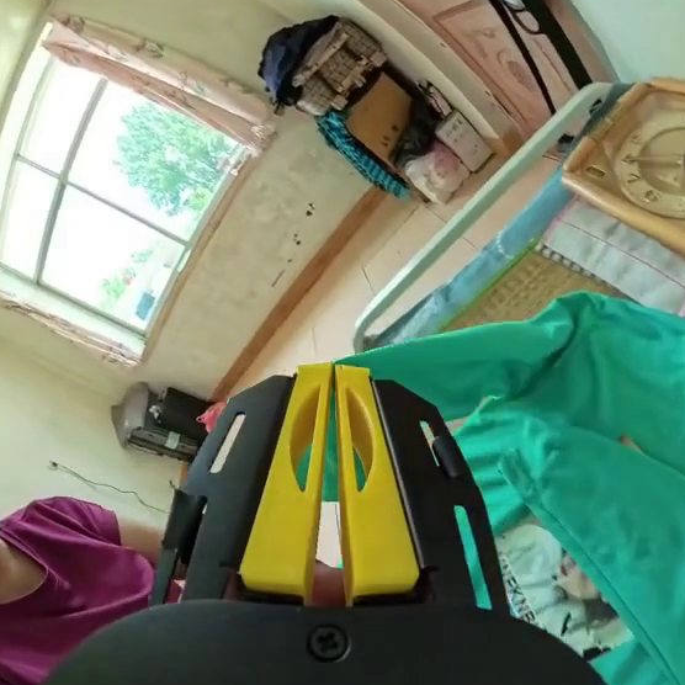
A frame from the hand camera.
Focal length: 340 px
Q1. How far away does point (470, 171) sit from the point where this was shot, in cm? No need to be exact. Say it as you would aloud.
A1. One hundred sixty-six centimetres.

Q2. Does point (426, 207) lie beyond 95 centimetres of the camera? Write 1 for yes and 0 for no.
A2. 1

Q3. So how far is point (311, 303) from point (75, 378), in cm? No need to be exact. Say it as you would aloud.
A3. Two hundred seventy-one centimetres.

Q4. What's the camera depth reading for point (206, 373), in cm? No need to be exact. Say it as you would aloud.
A4. Three hundred twenty-two centimetres.

Q5. If you measured straight from point (206, 373) to point (490, 157) with a ruler, what would you get, in cm? No need to be exact. Say it as you would aloud.
A5. Two hundred ninety-six centimetres.

Q6. Estimate the camera's range to point (75, 378). (in cm) No need to be exact. Say it as you would aloud.
A6. Three hundred centimetres.

Q7. Pick the farther one: point (311, 303) or point (490, 157).
A7. Point (311, 303).

Q8. Guess how far point (423, 91) is from the lens. (in cm) No need to be exact. Say it as you would aloud.
A8. One hundred forty-eight centimetres.

